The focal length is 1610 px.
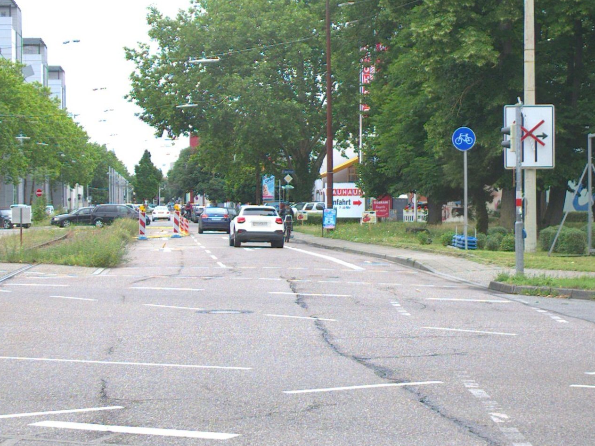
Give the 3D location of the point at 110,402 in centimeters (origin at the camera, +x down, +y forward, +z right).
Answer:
(138, 1244, -145)

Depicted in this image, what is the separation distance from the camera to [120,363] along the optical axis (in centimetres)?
1557

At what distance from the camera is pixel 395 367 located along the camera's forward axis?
15.2 metres

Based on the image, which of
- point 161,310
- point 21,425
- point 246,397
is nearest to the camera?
point 21,425

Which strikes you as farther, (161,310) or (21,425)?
(161,310)

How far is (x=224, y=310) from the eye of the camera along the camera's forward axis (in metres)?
23.4

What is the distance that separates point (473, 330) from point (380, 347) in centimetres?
250

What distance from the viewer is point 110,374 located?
14490mm

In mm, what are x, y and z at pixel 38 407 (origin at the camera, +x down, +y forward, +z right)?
(1395, 12259, -1969)

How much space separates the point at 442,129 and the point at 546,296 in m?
33.9

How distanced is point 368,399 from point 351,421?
4.09 ft

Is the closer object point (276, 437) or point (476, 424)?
point (276, 437)

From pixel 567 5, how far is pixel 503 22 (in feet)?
10.1

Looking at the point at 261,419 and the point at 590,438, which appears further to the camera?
the point at 261,419

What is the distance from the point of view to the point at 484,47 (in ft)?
190

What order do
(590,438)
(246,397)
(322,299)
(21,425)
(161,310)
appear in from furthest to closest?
(322,299) → (161,310) → (246,397) → (21,425) → (590,438)

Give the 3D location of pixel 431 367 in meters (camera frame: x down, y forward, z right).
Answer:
(1.36, 15.32, 1.27)

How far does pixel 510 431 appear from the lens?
10.9m

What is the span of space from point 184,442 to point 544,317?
12.8m

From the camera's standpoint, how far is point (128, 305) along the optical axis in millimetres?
24404

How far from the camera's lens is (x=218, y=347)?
17519 mm

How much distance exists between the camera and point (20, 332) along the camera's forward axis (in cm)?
1929

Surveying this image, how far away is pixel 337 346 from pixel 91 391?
15.8 feet
